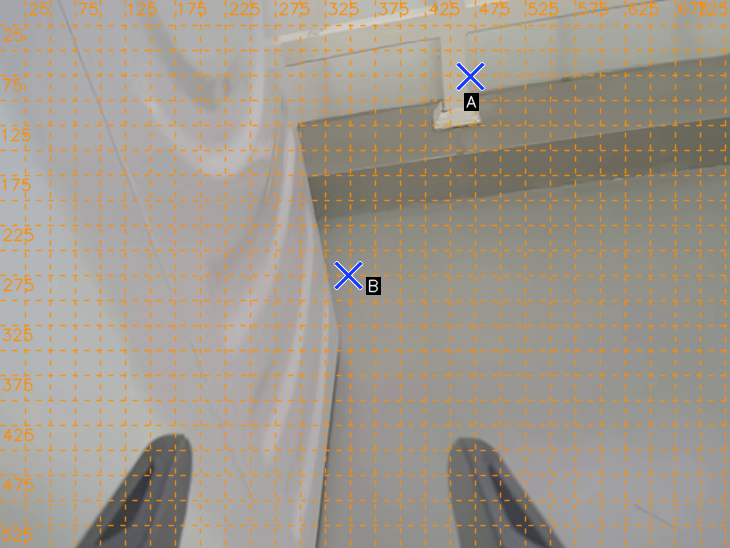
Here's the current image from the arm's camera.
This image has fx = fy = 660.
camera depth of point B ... 955 mm
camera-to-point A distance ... 1225 mm
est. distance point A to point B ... 472 mm
